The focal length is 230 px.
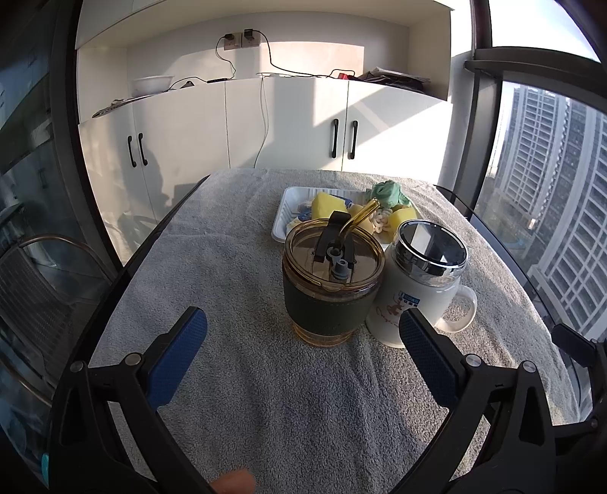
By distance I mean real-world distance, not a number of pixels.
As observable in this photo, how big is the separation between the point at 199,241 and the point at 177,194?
567mm

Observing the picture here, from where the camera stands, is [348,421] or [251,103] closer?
[348,421]

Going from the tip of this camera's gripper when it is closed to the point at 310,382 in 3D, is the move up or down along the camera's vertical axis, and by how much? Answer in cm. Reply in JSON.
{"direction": "down", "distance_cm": 10.2}

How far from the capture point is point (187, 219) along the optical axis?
0.44m

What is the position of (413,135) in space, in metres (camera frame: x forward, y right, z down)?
(0.671, 0.381, -0.363)

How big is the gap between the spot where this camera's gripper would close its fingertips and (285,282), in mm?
67

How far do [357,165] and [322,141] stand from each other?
0.14 metres

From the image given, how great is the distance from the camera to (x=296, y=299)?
19.0 centimetres

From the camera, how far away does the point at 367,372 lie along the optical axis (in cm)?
20.6

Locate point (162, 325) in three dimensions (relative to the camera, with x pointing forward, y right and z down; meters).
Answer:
(0.238, -0.170, 0.101)

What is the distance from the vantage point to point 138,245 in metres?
0.97

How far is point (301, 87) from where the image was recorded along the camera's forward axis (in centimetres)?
60.0

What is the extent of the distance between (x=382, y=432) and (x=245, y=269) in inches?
10.60

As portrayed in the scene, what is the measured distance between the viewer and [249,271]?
0.32m

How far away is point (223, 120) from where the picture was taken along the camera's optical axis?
2.161 feet

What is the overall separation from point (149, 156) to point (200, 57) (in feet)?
1.94

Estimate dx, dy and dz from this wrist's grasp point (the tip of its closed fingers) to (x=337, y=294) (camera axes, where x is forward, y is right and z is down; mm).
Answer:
(39, 27, 3)

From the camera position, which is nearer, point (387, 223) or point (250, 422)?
point (250, 422)

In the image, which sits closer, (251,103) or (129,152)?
(251,103)

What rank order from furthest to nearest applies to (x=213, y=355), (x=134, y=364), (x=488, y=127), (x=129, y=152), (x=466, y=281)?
(x=129, y=152) > (x=488, y=127) > (x=466, y=281) > (x=213, y=355) > (x=134, y=364)

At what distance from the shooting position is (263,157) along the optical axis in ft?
2.42

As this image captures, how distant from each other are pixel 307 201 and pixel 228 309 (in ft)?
0.85

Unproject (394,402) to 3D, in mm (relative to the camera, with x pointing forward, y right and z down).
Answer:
(177, 91, 156)

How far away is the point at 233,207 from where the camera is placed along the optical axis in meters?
0.47

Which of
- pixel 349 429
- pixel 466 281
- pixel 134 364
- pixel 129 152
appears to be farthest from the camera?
pixel 129 152

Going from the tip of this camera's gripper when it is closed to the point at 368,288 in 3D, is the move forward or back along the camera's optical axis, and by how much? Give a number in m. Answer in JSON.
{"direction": "forward", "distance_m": 0.045}
